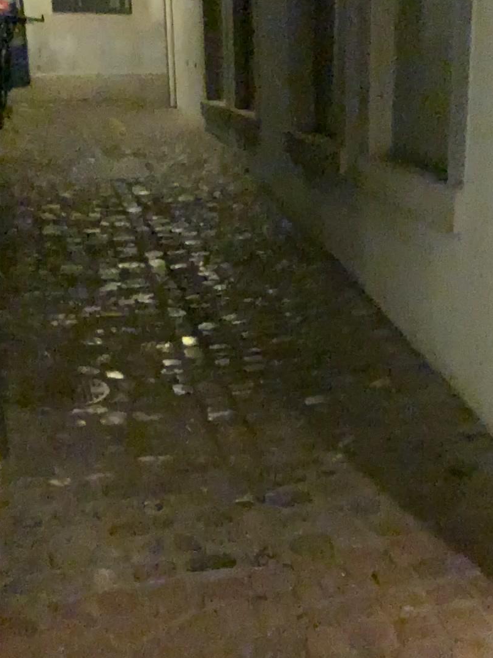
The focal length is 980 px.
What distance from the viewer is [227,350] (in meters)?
3.56

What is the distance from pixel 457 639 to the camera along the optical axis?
1981 millimetres

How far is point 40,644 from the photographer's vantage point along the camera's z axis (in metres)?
1.96

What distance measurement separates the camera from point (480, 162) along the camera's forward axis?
2.81 meters

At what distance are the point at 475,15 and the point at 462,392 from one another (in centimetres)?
113

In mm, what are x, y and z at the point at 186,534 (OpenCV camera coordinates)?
(-148, 506, 2404)

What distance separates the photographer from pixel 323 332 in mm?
3713

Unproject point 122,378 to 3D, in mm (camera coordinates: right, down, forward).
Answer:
(-418, 167, 3314)

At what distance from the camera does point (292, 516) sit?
2.48m

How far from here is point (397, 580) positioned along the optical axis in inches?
86.6

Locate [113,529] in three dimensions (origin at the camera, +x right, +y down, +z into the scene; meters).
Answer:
(-0.33, 0.49, 2.41)

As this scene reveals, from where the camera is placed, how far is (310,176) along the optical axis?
490 centimetres

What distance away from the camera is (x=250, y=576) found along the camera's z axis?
2.24 metres
